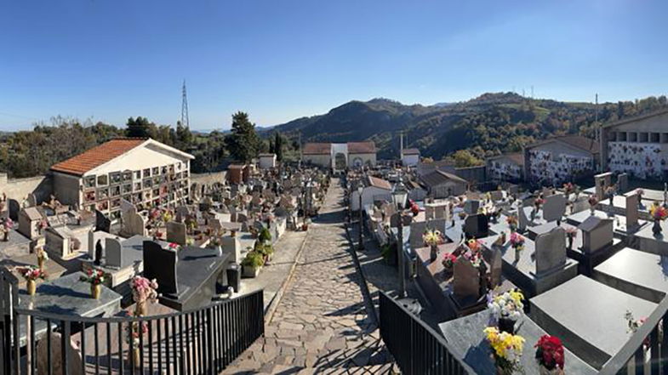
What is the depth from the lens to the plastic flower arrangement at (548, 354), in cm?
375.8
